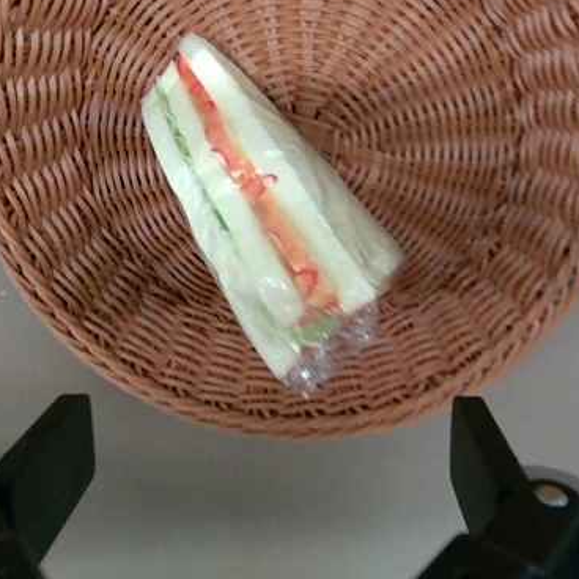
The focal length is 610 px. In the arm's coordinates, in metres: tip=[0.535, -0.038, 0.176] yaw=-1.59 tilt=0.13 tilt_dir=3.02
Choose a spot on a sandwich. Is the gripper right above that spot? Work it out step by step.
Sandwich: at (263, 210)
Spot straight below the gripper: (288, 316)
Offset right in the picture: about -0.010 m
Offset up in the picture: about 0.031 m
Picture right, in the arm's axes = (cos(yaw), sin(yaw)) = (cos(-1.59), sin(-1.59)) = (-0.019, -1.000)
Picture up, in the arm's axes = (-sin(yaw), cos(yaw)) = (1.000, -0.019)
Move = offset right * picture right + offset up * picture up = -0.010 * (-0.019, -1.000) + 0.031 * (1.000, -0.019) = (0.031, 0.009) m
Target = tip + move = (0.535, -0.038) + (0.031, 0.009) = (0.566, -0.029) m
Distance to move = sqrt(0.031^2 + 0.009^2) = 0.032 m
Lined up (within 0.02 m)? 0.032 >= 0.02, so no
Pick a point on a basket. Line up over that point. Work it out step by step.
Basket: at (491, 90)
Spot straight below the gripper: (288, 316)
Offset right in the picture: about 0.095 m
Offset up in the picture: about 0.066 m
Picture right, in the arm's axes = (cos(yaw), sin(yaw)) = (cos(-1.59), sin(-1.59)) = (-0.019, -1.000)
Picture up, in the arm's axes = (-sin(yaw), cos(yaw)) = (1.000, -0.019)
Move = offset right * picture right + offset up * picture up = 0.095 * (-0.019, -1.000) + 0.066 * (1.000, -0.019) = (0.064, -0.096) m
Target = tip + move = (0.535, -0.038) + (0.064, -0.096) = (0.599, -0.134) m
Distance to move = sqrt(0.064^2 + (-0.096)^2) = 0.115 m
Lined up to begin with (within 0.02 m)? 0.115 >= 0.02, so no
